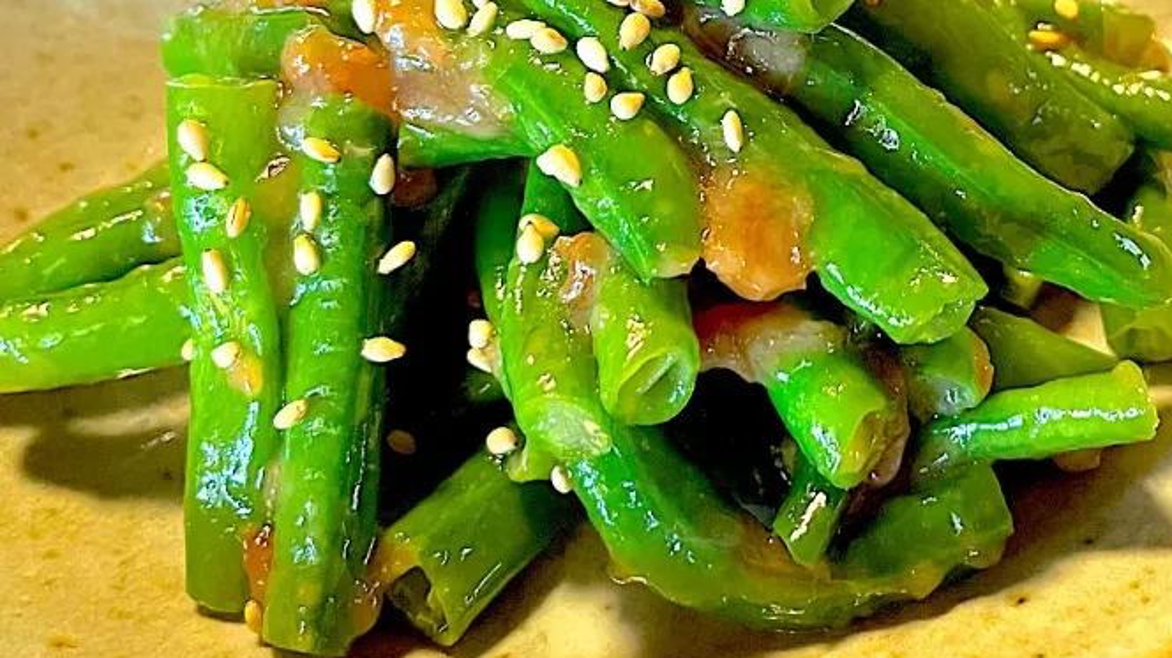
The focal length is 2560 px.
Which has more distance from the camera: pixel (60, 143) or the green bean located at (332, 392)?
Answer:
pixel (60, 143)
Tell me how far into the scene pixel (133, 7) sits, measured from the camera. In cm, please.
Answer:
26 cm
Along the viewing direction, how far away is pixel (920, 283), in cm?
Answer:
20 cm
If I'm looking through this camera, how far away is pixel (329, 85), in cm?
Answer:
21 cm
